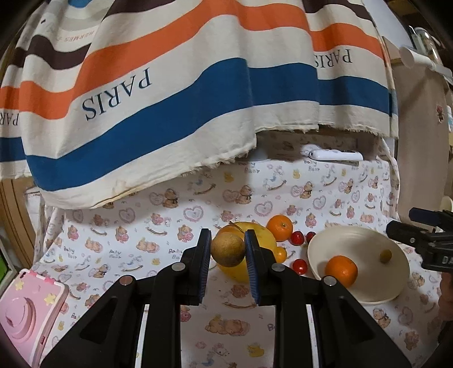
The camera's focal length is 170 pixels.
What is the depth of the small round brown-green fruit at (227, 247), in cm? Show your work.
Real size ≈ 2.5 cm
Edge pixels: (227, 231), (227, 267)
Size in the image = 267 - 231 = 36 px
Distance = focal length · real size / size in the image = 170 · 2.5 / 36 = 11.8 cm
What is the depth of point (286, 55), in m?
0.20
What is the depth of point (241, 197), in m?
0.31
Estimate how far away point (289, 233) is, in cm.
29.5
